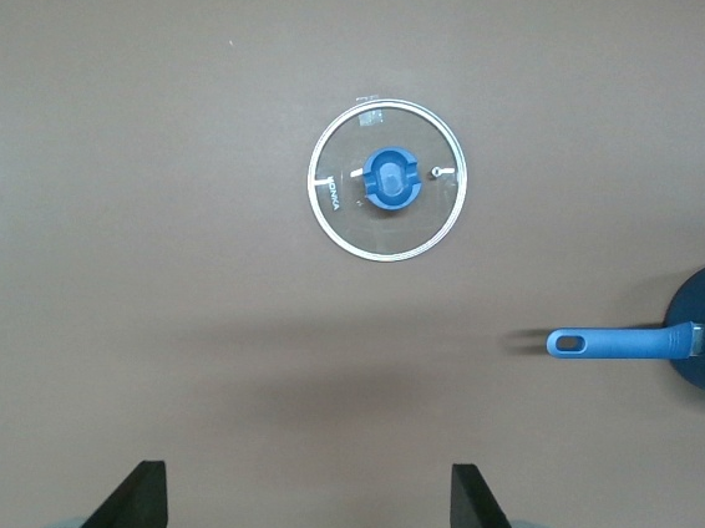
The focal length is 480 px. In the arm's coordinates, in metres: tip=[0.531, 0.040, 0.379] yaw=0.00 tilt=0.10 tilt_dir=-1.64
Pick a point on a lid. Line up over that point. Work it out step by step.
Lid: at (389, 172)
Where the gripper would land: (334, 282)
Error right in the image: about 0.058 m
Error up in the image: about 0.117 m
Image right, in the arm's axes = (cos(yaw), sin(yaw)) = (cos(0.00), sin(0.00)) = (1.000, 0.000)
Image up, in the arm's axes = (-sin(yaw), cos(yaw)) = (0.000, 1.000)
Move = error right * image right + error up * image up = 0.058 * (1.000, 0.000) + 0.117 * (0.000, 1.000) = (0.058, 0.117) m
Goal = tip + move = (0.531, 0.040) + (0.058, 0.117) = (0.589, 0.157) m
Length of the move = sqrt(0.058^2 + 0.117^2) = 0.131 m
Already lined up (within 0.02 m)? 0.131 >= 0.02, so no
